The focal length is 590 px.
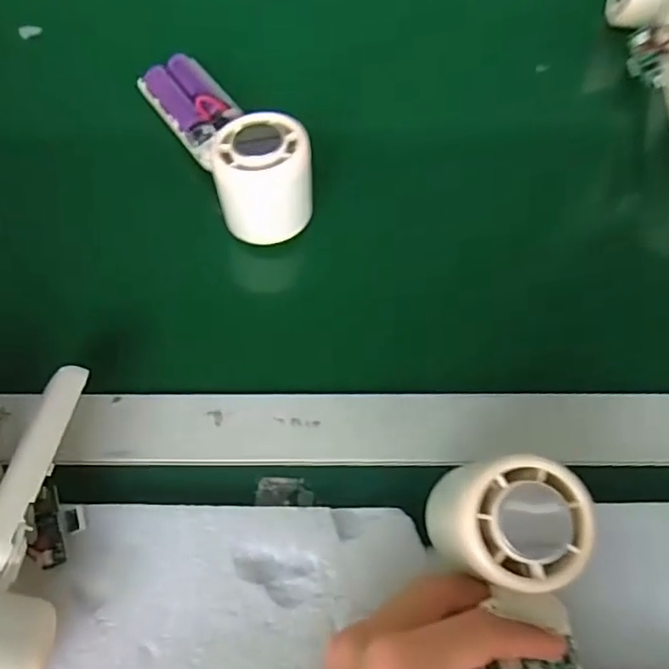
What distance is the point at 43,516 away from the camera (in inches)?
10.68

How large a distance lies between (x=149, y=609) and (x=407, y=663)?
0.13m

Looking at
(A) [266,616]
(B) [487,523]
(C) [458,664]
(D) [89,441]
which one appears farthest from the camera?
(D) [89,441]

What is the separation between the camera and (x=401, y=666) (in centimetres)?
20.3

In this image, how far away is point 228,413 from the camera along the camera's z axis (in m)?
0.32

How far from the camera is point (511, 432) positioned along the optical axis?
0.34m

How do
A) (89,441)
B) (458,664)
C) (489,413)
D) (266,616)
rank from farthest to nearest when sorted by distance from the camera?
(489,413), (89,441), (266,616), (458,664)

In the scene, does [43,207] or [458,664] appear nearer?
[458,664]

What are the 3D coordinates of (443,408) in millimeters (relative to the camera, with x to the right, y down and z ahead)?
(59, 42, 330)

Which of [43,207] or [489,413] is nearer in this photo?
[489,413]

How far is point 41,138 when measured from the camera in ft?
1.77

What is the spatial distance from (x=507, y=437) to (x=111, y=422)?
0.719 feet

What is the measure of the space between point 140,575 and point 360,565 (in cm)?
10.8

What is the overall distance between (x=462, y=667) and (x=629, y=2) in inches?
18.22

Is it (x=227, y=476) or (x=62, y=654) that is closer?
(x=62, y=654)

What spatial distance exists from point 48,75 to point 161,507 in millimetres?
433

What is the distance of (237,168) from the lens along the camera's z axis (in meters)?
0.34

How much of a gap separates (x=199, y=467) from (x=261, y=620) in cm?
8.6

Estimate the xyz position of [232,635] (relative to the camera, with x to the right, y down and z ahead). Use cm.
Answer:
(-4.8, 14.2, 26.2)

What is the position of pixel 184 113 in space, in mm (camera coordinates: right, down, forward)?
(-100, -143, 398)

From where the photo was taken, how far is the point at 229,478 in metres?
0.31

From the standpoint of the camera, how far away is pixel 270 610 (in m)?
0.27

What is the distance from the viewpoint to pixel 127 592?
266mm
